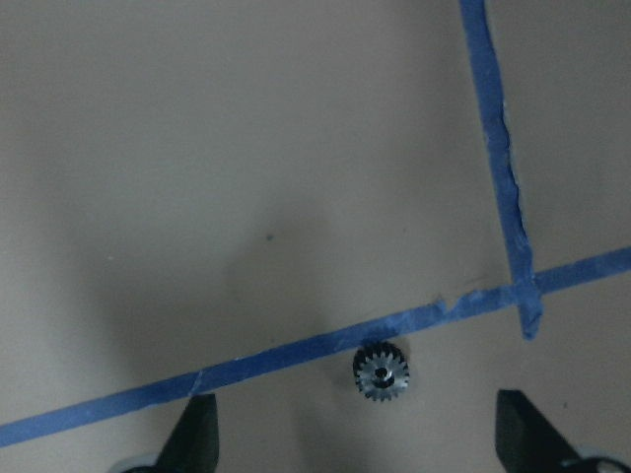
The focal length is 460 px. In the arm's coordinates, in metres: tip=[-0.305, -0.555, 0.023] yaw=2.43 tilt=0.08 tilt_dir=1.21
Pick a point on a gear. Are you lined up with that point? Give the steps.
Gear: at (380, 365)
Where the gripper would land: (346, 363)
Gap right in the picture: about 0.012 m
Gap up in the picture: about 0.003 m
Picture right, in the arm's axes = (cos(yaw), sin(yaw)) = (cos(2.43), sin(2.43)) = (-0.757, 0.653)
Picture up, in the arm's axes = (-sin(yaw), cos(yaw)) = (-0.653, -0.757)
Move = gap right * picture right + gap up * picture up = 0.012 * (-0.757, 0.653) + 0.003 * (-0.653, -0.757) = (-0.011, 0.006) m
Target = tip + move = (-0.305, -0.555) + (-0.011, 0.006) = (-0.316, -0.549) m
Distance to move = sqrt((-0.011)^2 + 0.006^2) = 0.013 m
Lined up (within 0.02 m)? 0.013 < 0.02, so yes
